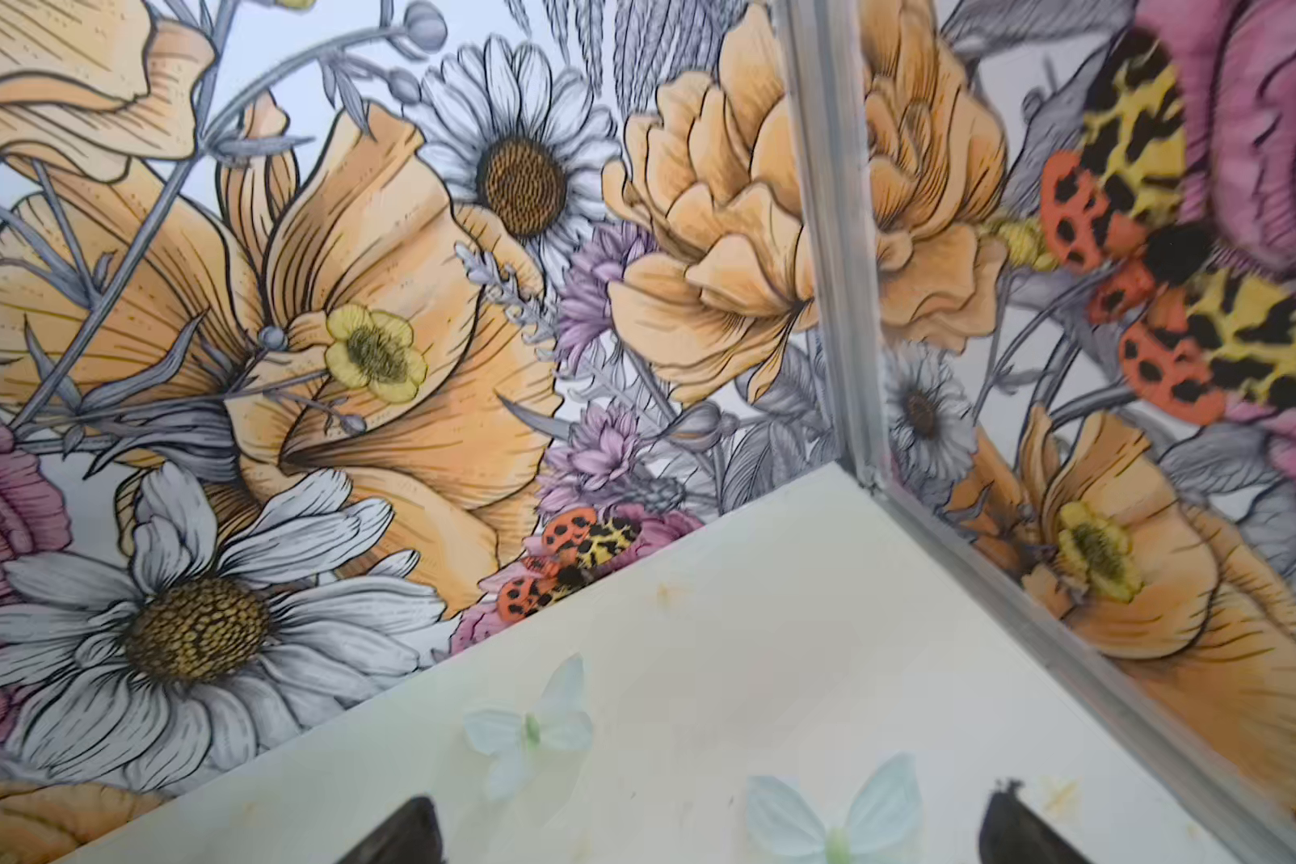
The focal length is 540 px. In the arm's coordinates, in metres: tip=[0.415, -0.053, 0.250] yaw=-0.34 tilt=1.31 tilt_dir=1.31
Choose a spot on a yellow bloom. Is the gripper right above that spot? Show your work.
Yellow bloom: pixel (83, 103)
Where the gripper would land: below the picture
Offset right in the picture ~ -0.278 m
Offset up in the picture ~ 0.285 m
Picture right, in the arm's axes = (cos(yaw), sin(yaw)) = (cos(-0.34), sin(-0.34)) = (0.943, -0.333)
Picture up, in the arm's axes = (-sin(yaw), cos(yaw)) = (0.333, 0.943)
Move = offset right * picture right + offset up * picture up = -0.278 * (0.943, -0.333) + 0.285 * (0.333, 0.943) = (-0.167, 0.361) m
Target = tip + move = (0.415, -0.053) + (-0.167, 0.361) = (0.248, 0.308) m
Length of the move = sqrt((-0.167)**2 + 0.361**2) = 0.398 m
Lined up (within 0.02 m)? 0.398 >= 0.02, so no
